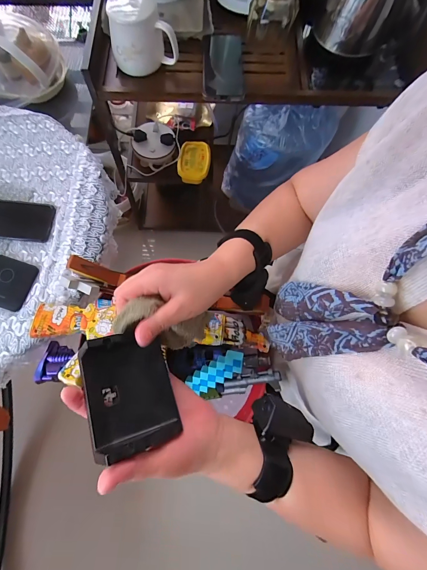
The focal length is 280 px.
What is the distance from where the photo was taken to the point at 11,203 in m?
0.480

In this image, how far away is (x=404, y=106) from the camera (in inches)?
9.15

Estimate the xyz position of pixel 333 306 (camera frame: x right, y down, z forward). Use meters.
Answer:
(0.096, 0.016, 0.251)

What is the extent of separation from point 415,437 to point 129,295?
0.832 ft

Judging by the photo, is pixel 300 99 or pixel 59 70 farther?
pixel 59 70

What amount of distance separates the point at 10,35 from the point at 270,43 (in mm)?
653

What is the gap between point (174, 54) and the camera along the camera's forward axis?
0.487 metres

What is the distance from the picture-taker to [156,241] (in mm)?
1180

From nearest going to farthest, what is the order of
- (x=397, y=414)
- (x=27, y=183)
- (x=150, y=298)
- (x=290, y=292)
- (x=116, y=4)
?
(x=397, y=414)
(x=150, y=298)
(x=290, y=292)
(x=116, y=4)
(x=27, y=183)

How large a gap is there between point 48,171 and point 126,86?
23.2 centimetres

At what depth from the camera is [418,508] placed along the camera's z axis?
0.226 metres

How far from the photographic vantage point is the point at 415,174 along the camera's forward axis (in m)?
0.228

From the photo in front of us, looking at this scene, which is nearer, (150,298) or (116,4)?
(150,298)

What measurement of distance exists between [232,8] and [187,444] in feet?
2.577

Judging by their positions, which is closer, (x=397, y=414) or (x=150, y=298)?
(x=397, y=414)

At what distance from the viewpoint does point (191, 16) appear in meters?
0.568

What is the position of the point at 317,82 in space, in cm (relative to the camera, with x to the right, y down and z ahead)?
(20.3, -41.4, 56.2)

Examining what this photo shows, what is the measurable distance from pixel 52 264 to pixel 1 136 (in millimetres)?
335

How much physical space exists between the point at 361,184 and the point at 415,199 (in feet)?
0.177

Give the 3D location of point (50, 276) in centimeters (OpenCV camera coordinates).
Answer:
(-30.1, -1.8, 47.1)

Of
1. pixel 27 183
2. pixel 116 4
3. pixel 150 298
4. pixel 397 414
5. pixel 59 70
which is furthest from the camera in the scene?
pixel 59 70

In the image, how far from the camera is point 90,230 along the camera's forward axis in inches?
19.62

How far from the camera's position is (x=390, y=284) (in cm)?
22.3
